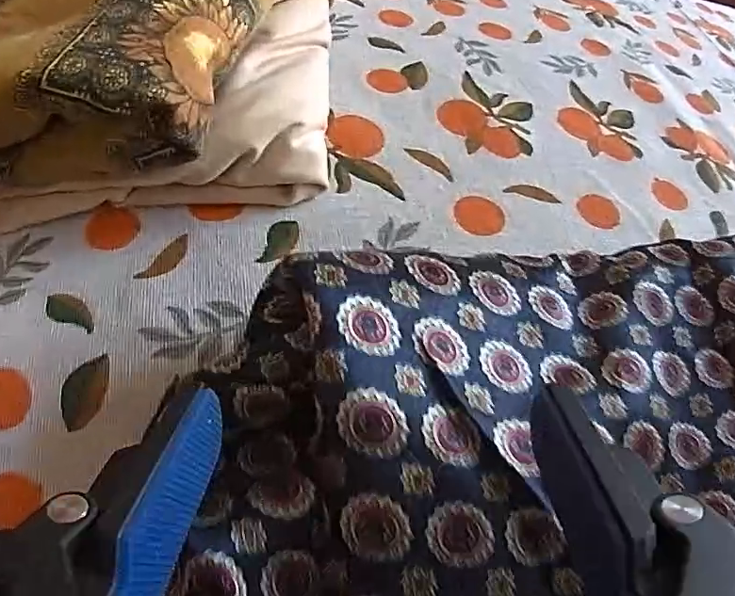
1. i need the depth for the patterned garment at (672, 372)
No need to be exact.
Roughly 16 centimeters.
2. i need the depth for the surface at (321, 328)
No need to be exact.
Roughly 14 centimeters.
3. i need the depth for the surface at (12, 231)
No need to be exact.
Roughly 19 centimeters.
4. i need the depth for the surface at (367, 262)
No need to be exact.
Roughly 15 centimeters.
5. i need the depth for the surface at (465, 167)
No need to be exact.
Roughly 24 centimeters.
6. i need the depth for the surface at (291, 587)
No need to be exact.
Roughly 12 centimeters.
